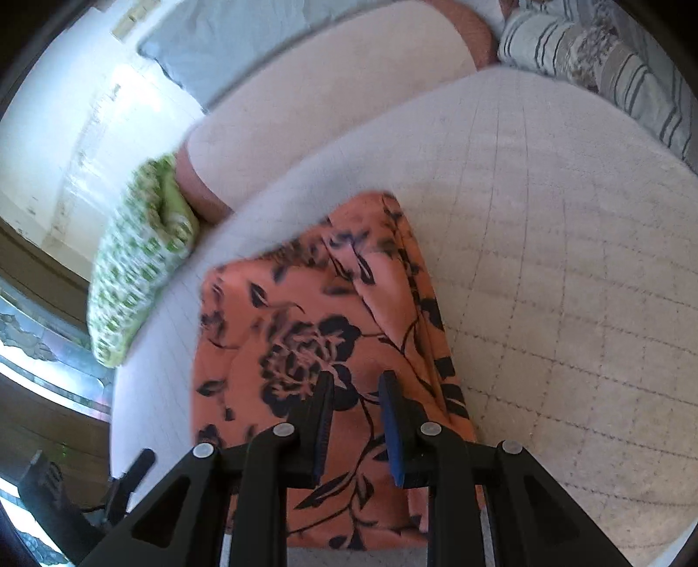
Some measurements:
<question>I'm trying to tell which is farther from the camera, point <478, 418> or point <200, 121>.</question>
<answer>point <200, 121></answer>
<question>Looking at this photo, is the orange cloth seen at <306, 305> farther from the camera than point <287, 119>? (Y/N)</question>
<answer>N</answer>
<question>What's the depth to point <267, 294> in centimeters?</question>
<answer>21.0 cm</answer>
